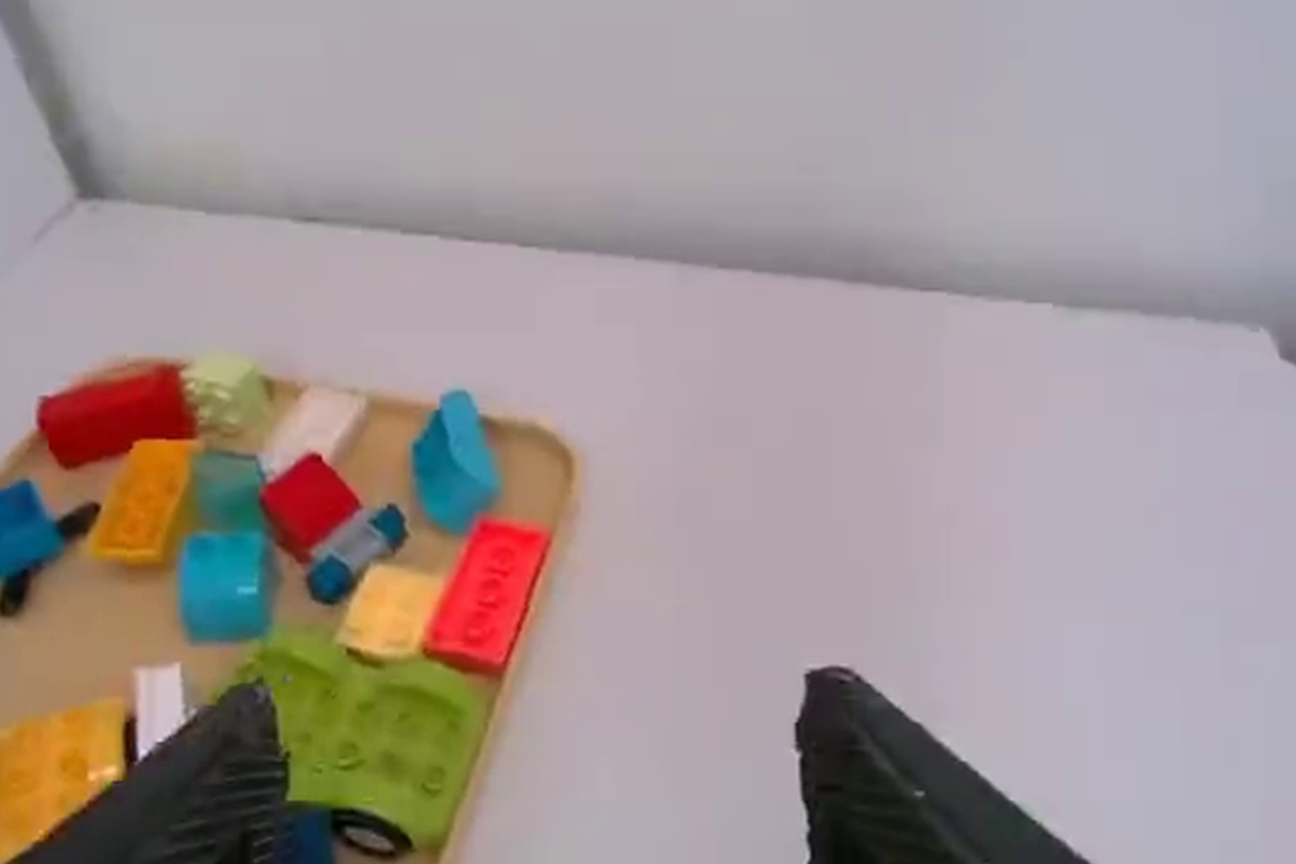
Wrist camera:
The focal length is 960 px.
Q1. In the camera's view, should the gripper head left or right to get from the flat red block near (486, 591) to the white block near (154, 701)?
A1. left

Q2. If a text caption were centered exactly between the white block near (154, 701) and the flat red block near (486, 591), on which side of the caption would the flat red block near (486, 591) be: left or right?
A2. right

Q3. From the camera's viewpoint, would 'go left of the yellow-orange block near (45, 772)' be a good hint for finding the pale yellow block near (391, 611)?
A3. no

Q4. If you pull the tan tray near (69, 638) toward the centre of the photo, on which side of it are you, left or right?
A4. right

